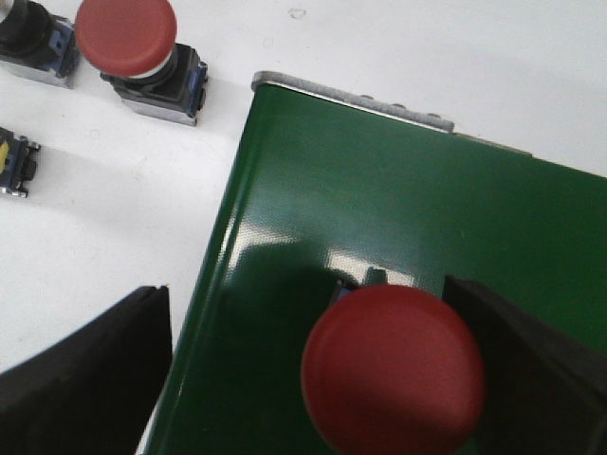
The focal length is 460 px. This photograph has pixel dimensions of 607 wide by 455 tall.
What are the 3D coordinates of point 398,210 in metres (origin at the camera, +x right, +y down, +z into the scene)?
(0.036, 0.002, 0.178)

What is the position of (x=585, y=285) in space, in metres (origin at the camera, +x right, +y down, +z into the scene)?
(0.106, 0.030, 0.177)

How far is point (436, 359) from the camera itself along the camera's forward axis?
8.9 centimetres

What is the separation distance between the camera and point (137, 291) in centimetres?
10.7

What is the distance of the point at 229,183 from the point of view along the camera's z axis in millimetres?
183

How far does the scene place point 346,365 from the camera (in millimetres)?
90

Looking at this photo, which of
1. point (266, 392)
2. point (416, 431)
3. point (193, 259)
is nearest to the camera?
point (416, 431)

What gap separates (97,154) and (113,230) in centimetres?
4.1

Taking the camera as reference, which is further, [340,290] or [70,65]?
[70,65]

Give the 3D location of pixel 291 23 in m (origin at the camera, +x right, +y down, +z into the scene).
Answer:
(-0.007, -0.102, 0.259)

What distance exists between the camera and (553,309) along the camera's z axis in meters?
0.175

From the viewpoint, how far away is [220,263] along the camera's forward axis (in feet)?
0.575

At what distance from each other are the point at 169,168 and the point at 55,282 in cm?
8.1

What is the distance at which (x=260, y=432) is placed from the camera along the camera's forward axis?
167 millimetres

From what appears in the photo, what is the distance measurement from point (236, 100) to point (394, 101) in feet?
0.282

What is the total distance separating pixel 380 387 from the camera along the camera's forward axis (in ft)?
0.290

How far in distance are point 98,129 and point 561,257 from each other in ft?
0.746

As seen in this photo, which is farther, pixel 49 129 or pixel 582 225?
pixel 49 129

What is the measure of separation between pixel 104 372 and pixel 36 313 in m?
0.185

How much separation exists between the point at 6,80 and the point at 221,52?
116mm

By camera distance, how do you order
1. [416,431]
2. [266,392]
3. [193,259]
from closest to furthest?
[416,431] < [266,392] < [193,259]

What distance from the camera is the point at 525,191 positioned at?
180 millimetres

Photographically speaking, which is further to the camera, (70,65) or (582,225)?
(70,65)
